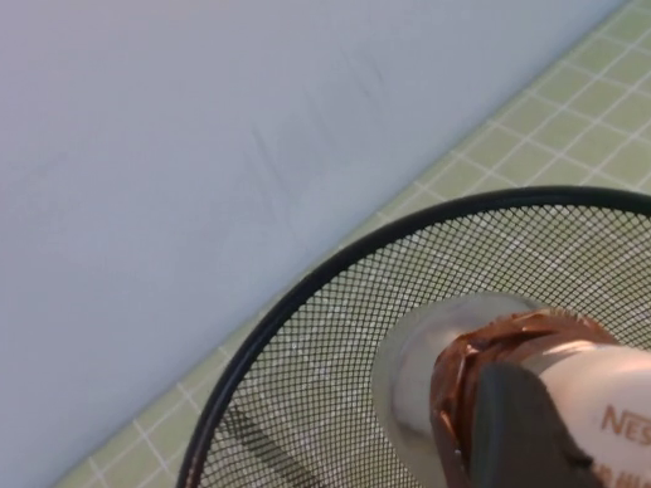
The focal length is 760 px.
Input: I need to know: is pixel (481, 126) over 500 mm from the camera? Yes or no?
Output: Yes
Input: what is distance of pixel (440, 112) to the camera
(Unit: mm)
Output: 709 mm
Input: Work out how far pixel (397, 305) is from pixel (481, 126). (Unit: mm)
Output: 447 mm
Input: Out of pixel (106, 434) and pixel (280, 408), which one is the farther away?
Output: Pixel (106, 434)
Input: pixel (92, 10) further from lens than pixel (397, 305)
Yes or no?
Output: Yes
